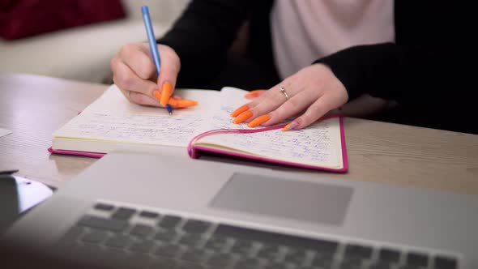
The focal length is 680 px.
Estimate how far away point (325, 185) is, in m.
0.586
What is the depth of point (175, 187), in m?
0.572
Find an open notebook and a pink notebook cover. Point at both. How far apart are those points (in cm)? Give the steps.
Open notebook: at (199, 131), depth ≈ 67.3 cm
Pink notebook cover: at (198, 149), depth ≈ 63.7 cm
Gap in the image plane ≈ 1.7 cm
Depth gap = 67.3 - 63.7 = 3.6 cm
Straight-line distance = √(gap in the image plane² + depth gap²) = √(1.7² + 3.6²) = 4.0 cm
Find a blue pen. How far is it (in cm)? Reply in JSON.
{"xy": [152, 44], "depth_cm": 78.5}
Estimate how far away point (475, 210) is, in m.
0.551
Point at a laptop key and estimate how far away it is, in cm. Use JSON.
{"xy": [103, 223], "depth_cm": 52.0}
